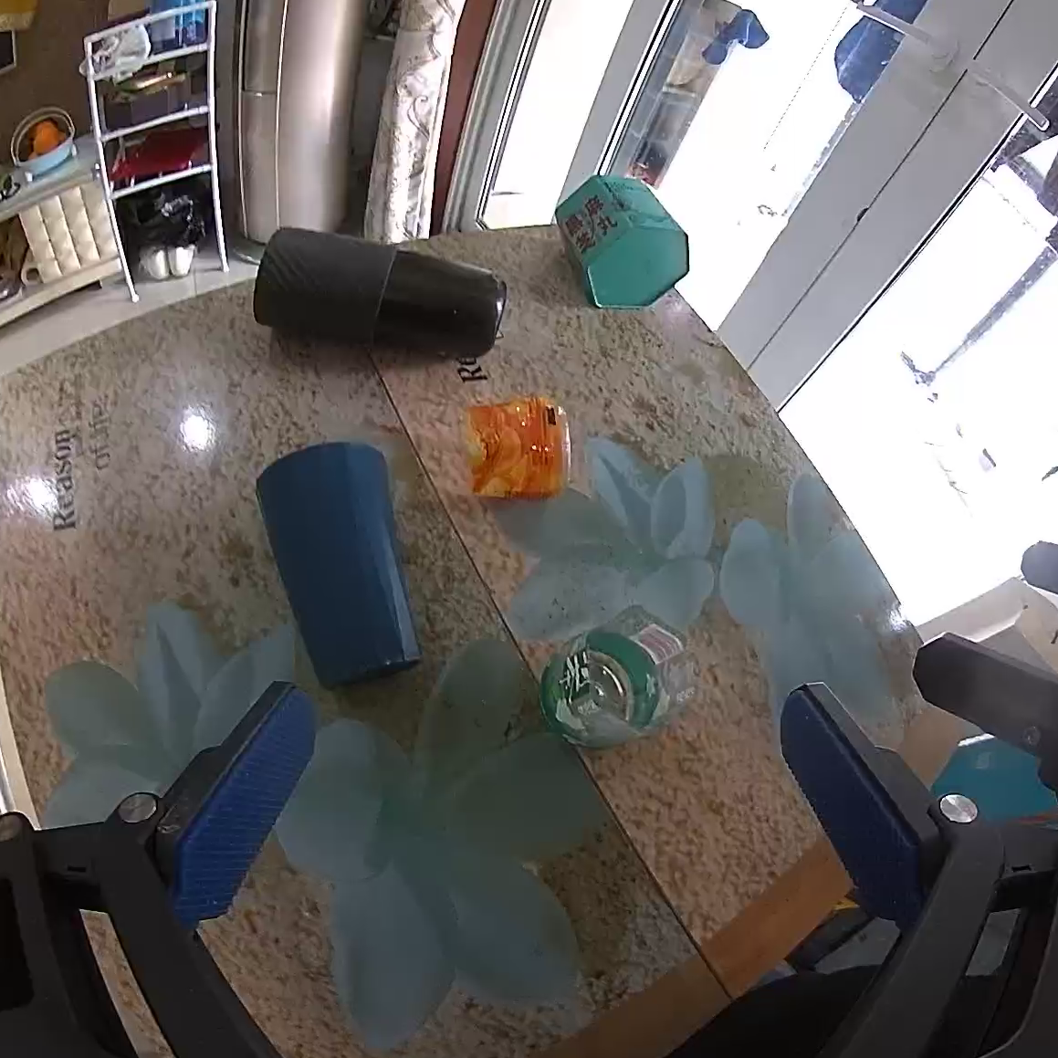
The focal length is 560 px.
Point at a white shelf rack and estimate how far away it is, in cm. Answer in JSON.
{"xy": [153, 141], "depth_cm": 101.1}
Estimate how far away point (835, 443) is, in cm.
171.2
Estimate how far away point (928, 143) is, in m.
0.46
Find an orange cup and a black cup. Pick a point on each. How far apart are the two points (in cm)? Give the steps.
Orange cup: pixel (518, 449), depth ≈ 32.3 cm
Black cup: pixel (379, 297), depth ≈ 34.4 cm
Difference in the image plane ≈ 14.8 cm
Depth difference = 34.4 − 32.3 = 2.1 cm
Distance = √(difference in the image plane² + depth difference²) = √(14.8² + 2.1²) = 14.9 cm
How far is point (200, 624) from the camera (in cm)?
27.7
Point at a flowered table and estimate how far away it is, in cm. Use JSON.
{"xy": [660, 835], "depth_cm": 29.7}
